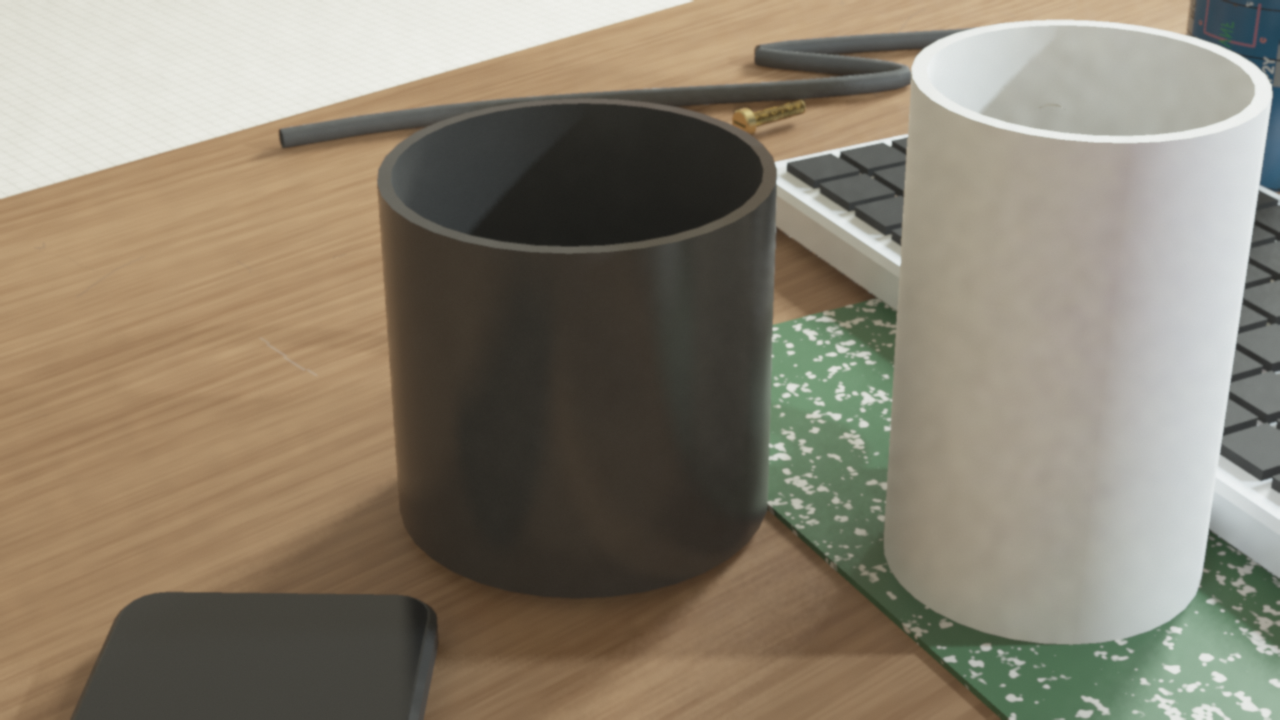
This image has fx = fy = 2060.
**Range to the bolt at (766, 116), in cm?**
69.4 centimeters

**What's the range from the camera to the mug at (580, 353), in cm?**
42.1 centimeters

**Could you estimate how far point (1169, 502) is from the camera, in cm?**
42.3 centimeters

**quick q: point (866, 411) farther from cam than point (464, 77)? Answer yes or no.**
no

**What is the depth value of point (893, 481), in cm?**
45.0 centimeters

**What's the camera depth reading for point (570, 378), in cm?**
42.3 centimeters

